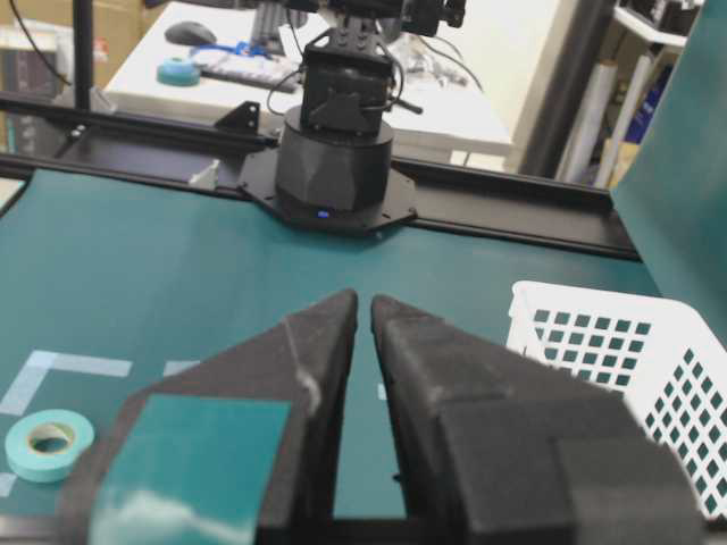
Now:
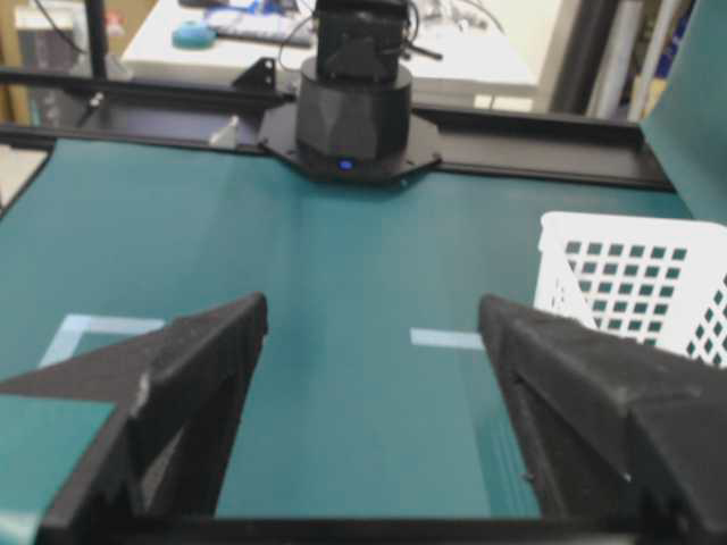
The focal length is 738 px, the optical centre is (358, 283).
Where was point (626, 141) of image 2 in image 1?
[596, 207]
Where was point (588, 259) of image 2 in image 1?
[556, 328]
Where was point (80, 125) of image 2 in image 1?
[59, 155]
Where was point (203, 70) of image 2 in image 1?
[186, 107]
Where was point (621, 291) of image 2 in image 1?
[586, 360]
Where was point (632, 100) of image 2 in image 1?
[602, 161]
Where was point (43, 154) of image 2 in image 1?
[20, 184]
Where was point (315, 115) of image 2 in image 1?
[296, 163]
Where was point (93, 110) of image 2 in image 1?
[74, 141]
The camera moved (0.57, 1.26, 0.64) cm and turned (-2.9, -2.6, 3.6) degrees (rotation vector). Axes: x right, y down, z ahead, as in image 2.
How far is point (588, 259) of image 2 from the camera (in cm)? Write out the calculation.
Match in image 1: (556, 328)
Lens distortion: small
Without the rotation = (556, 328) rotated by (2.9, 2.6, -3.6) degrees = (593, 277)
Parallax in y = 277 - 259 = 18 px
Pixels from centre = 277 - 283 = -6 px
Depth = (focal length * move down - pixels from centre * move ahead) / parallax = (738 * 1.26 - (-6) * 0.64) / 18 = (929.88 - (-3.84)) / 18 = 933.72 / 18 = 51.9 cm
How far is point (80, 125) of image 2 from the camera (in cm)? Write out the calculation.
Match in image 1: (59, 155)
Lens distortion: small
Without the rotation = (59, 155) rotated by (2.9, 2.6, -3.6) degrees = (86, 137)
Parallax in y = 137 - 125 = 12 px
Pixels from centre = 137 - 283 = -146 px
Depth = (focal length * move down - pixels from centre * move ahead) / parallax = (738 * 1.26 - (-146) * 0.64) / 12 = (929.88 - (-93.44)) / 12 = 1023.32 / 12 = 85.3 cm
